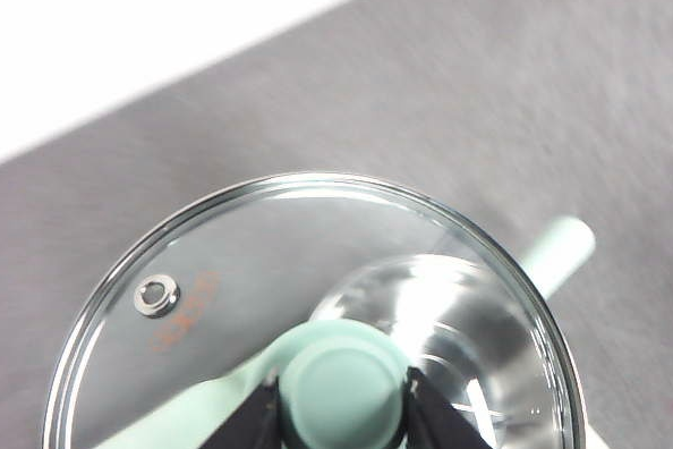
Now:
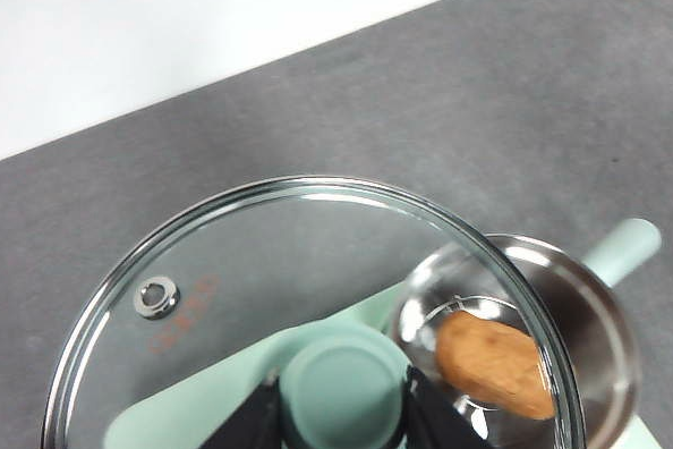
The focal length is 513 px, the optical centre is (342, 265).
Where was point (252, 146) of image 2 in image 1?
[152, 175]
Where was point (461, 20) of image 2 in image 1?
[374, 16]
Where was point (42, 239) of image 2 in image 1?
out of view
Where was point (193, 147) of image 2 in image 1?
[84, 183]
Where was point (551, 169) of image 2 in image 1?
[482, 167]
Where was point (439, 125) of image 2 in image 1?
[358, 131]
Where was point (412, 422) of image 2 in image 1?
on the gripper
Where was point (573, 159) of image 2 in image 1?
[504, 154]
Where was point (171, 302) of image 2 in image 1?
moved
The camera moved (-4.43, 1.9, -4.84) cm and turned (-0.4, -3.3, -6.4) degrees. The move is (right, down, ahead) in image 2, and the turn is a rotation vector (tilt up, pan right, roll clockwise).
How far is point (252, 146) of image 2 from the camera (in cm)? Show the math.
Match in image 1: (152, 175)
Lens distortion: small
With the camera's turn undone = (152, 175) rotated by (0.4, 3.3, 6.4) degrees = (196, 154)
Disparity in x = 196 - 252 = -56 px
Pixels from centre = 196 - 342 = -146 px
Depth = (focal length · move right - pixels from centre · move ahead) / disparity = (513 · (-4.43) - (-146) · (-4.84)) / (-56) = (-2272.59 - 706.64) / (-56) = -2979.23 / (-56) = 53.2 cm
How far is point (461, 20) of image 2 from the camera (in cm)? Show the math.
Match in image 1: (374, 16)
Lens distortion: small
With the camera's turn undone = (374, 16) rotated by (0.4, 3.3, 6.4) degrees = (432, 17)
Disparity in x = 432 - 461 = -29 px
Pixels from centre = 432 - 342 = 90 px
Depth = (focal length · move right - pixels from centre · move ahead) / disparity = (513 · (-4.43) - 90 · (-4.84)) / (-29) = (-2272.59 - (-435.6)) / (-29) = -1836.99 / (-29) = 63.3 cm
